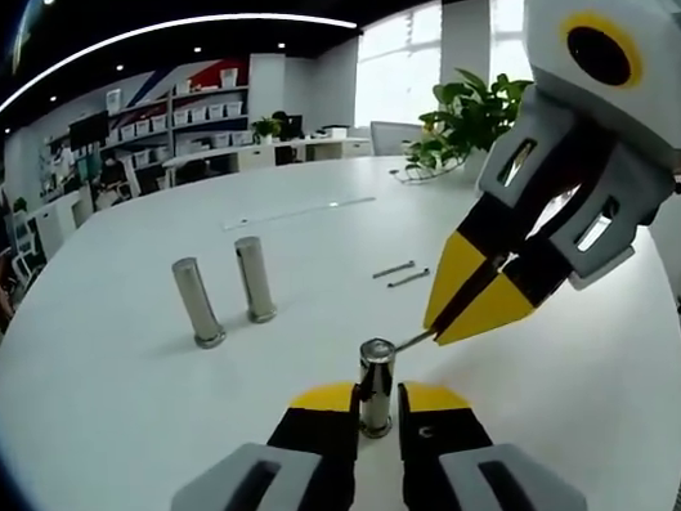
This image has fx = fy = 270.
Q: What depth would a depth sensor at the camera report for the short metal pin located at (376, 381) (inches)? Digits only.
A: 4.0
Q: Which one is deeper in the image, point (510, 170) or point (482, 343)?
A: point (482, 343)
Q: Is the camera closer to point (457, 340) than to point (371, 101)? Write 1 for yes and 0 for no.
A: 1
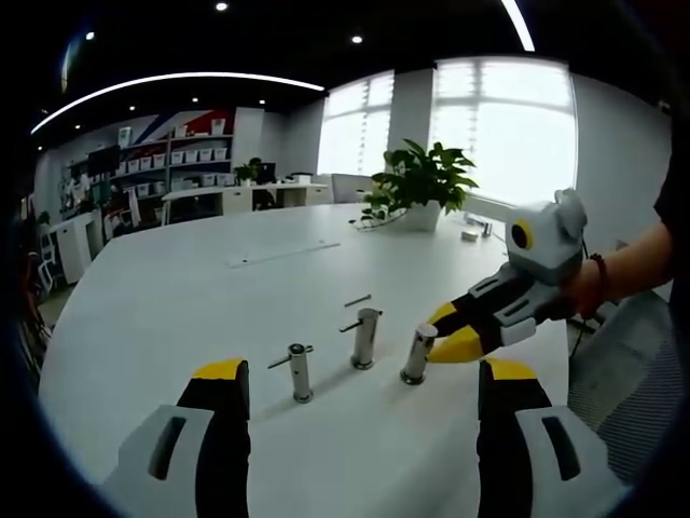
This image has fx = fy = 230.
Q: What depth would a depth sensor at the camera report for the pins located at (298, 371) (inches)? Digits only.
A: 6.2
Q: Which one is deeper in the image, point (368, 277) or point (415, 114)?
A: point (415, 114)
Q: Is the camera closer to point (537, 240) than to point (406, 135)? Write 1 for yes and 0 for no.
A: 1
